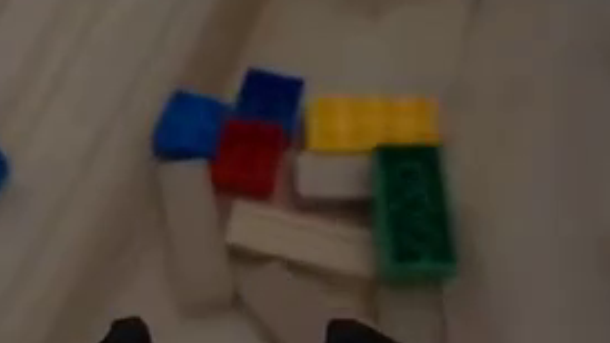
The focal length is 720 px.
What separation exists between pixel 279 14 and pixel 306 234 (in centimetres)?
15.2

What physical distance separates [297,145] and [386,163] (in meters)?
0.053

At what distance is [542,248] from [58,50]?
28.1 centimetres

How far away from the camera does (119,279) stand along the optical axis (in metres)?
0.339

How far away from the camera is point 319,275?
349mm

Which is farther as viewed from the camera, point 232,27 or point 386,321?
point 232,27

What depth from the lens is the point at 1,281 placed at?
330 mm

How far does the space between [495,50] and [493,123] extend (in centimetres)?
5.2

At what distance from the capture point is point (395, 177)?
1.142 feet

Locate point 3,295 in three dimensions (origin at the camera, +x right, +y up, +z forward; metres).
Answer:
(-0.145, -0.059, 0.327)

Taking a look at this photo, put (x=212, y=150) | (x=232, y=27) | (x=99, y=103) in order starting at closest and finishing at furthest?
1. (x=212, y=150)
2. (x=99, y=103)
3. (x=232, y=27)

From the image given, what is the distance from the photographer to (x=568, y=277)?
37.2cm

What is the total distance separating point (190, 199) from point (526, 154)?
181mm

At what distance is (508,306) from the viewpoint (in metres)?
0.360

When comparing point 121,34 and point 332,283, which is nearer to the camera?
point 332,283

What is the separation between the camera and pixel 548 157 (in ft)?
1.338

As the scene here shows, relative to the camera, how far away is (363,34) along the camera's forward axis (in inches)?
17.27

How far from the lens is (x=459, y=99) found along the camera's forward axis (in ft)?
1.384

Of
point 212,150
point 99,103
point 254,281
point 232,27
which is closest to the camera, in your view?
point 254,281

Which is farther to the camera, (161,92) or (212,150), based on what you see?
(161,92)

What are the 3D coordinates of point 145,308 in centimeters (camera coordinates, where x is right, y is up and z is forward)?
(-7.6, -6.5, 33.4)

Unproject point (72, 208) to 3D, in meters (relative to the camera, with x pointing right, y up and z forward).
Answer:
(-0.119, -0.018, 0.356)

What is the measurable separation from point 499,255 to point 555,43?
0.145m
